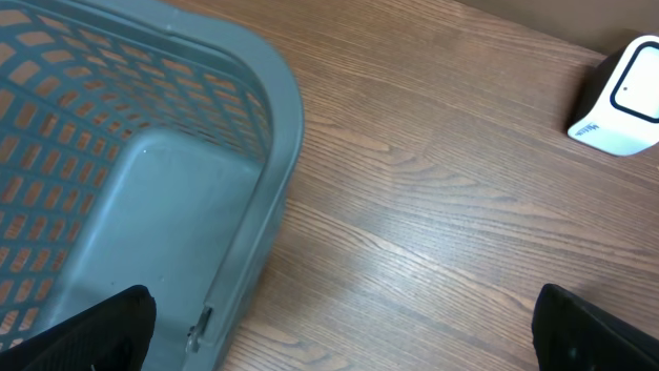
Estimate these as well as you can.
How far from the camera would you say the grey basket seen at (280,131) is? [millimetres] 193mm or so.
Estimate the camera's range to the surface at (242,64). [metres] Its depth is about 0.203m.
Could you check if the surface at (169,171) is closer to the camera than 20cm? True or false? false
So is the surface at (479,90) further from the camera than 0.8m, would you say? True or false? false
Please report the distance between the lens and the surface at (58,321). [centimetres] About 42.5cm.
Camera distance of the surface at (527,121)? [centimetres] That's 47.9cm.
